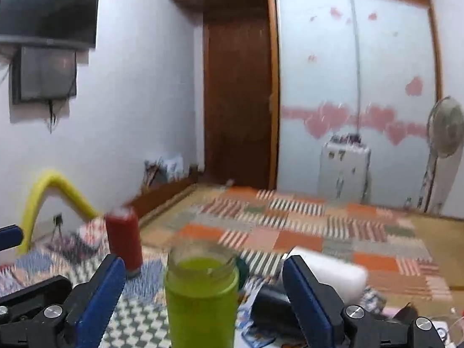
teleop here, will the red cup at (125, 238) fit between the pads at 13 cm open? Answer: yes
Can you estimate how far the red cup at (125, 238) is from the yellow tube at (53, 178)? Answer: 109.7 cm
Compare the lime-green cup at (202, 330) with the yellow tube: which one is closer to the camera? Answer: the lime-green cup
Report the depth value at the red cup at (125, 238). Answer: 42.6 cm
